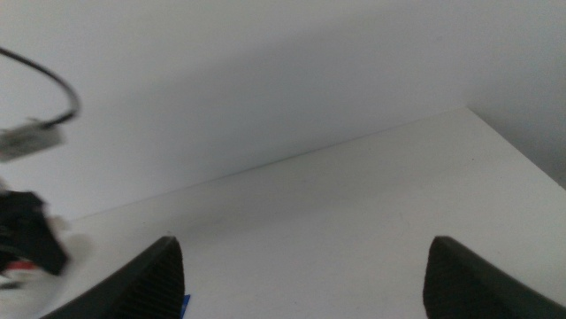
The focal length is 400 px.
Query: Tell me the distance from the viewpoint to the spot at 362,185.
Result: About 0.513m.
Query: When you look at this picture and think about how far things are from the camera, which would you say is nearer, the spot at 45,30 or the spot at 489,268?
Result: The spot at 489,268.
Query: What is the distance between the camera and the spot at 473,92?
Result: About 0.601m.
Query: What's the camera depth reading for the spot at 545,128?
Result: About 0.630m.
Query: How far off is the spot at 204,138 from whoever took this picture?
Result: About 0.644m.
